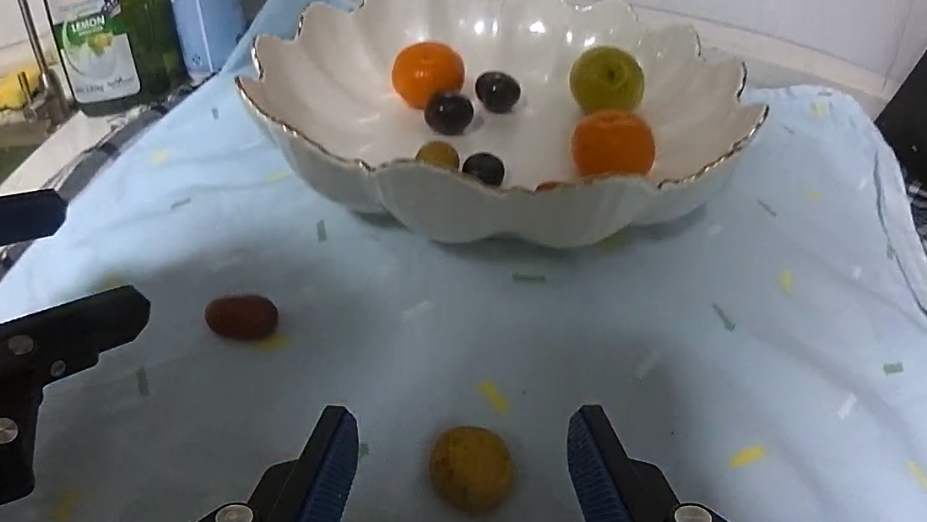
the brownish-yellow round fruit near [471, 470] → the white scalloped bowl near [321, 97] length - 9.5 inches.
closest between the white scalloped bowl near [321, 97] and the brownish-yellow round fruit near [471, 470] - The brownish-yellow round fruit.
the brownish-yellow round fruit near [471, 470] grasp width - 1.0 inches.
